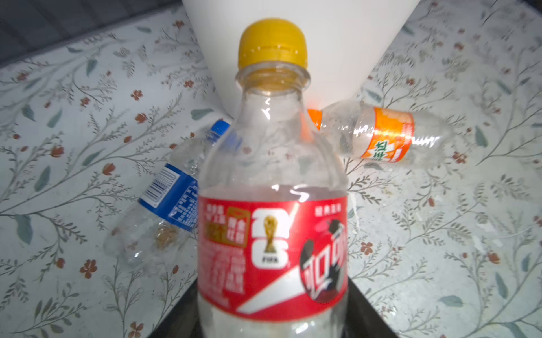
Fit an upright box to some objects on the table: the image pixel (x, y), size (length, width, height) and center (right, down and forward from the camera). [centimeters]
- plastic bottle with orange label: [353, 128], [14.3, 5.0, 6.0], [11.5, -3.3, 22.5] cm

